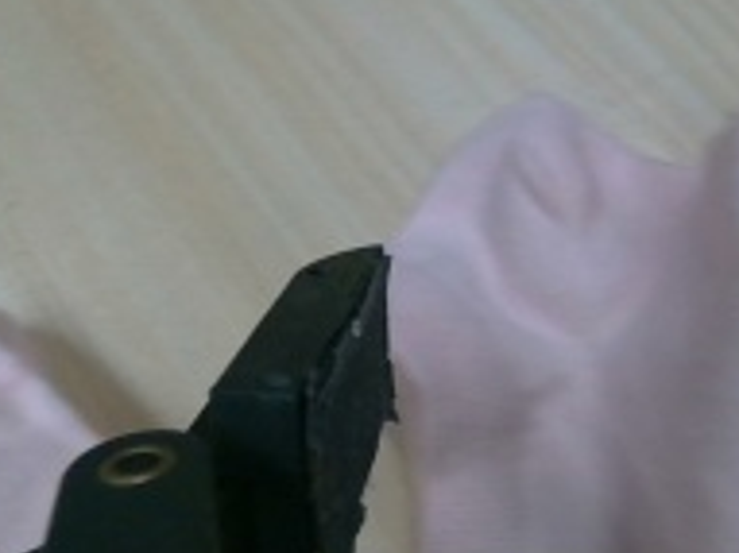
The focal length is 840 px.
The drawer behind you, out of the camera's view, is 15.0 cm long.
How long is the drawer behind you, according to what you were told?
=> The drawer is 15.0 cm long.
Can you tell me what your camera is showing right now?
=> I see a dark gripper finger in front of pale pink fabric that looks like a sock, with another bit of pink fabric at the left edge, all on a light wood-grain surface.
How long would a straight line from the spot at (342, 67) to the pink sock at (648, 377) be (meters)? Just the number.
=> 0.093
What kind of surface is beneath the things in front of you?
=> They are on a light, wood-grain surface.
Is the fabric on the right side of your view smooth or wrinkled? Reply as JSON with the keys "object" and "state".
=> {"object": "fabric on the right", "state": "wrinkled"}
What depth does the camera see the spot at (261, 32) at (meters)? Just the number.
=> 0.190
